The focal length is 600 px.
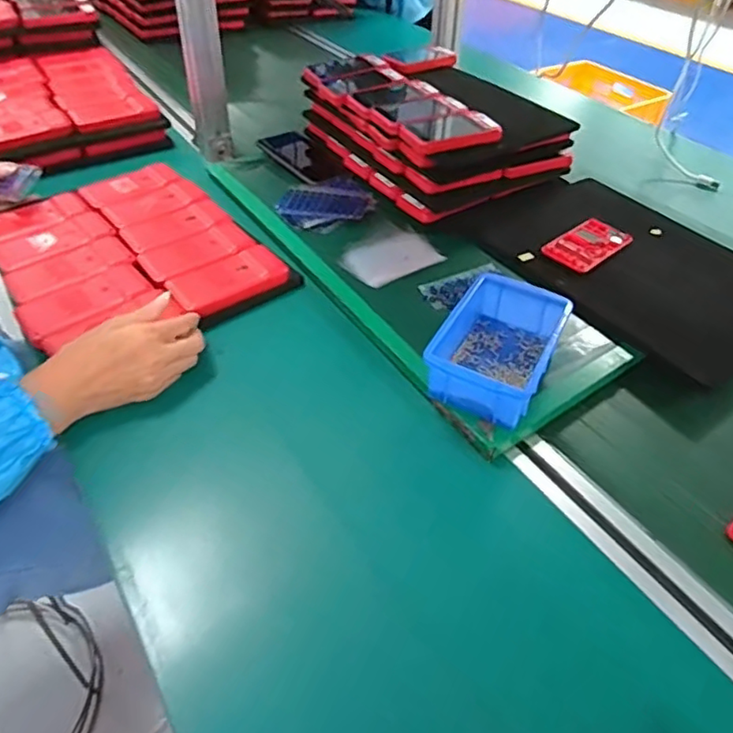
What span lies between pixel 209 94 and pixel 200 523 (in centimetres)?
60.4

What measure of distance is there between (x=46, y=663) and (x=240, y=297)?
88.9 cm

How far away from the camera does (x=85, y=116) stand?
921mm

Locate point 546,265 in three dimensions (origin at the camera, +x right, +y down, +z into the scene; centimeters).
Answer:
(21.9, -12.3, 70.7)

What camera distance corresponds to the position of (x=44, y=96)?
955mm

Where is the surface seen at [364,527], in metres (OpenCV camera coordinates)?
(0.001, 0.145, 0.593)

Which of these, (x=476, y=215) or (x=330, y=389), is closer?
(x=330, y=389)

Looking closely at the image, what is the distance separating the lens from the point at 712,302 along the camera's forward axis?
0.659 m

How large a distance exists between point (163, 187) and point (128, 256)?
15.4 centimetres

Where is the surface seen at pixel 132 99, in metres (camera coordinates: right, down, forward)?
(-0.369, -0.425, 0.941)

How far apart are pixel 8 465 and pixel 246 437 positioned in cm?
19.0

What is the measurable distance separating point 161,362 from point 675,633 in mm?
464

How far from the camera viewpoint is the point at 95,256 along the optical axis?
699 millimetres

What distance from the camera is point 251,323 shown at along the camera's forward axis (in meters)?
0.644

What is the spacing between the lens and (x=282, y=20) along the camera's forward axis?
150.3 cm

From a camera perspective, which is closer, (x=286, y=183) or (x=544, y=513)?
(x=544, y=513)

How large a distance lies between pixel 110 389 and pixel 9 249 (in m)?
0.286

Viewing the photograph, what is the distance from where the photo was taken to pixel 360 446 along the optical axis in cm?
60.7

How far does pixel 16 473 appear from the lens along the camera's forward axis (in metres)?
0.511

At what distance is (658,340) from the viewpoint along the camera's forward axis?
639 mm

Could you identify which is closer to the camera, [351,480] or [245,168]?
[351,480]

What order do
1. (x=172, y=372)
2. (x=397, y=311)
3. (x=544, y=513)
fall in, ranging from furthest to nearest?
(x=397, y=311) → (x=172, y=372) → (x=544, y=513)

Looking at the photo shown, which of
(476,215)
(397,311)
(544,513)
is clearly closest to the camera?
(544,513)
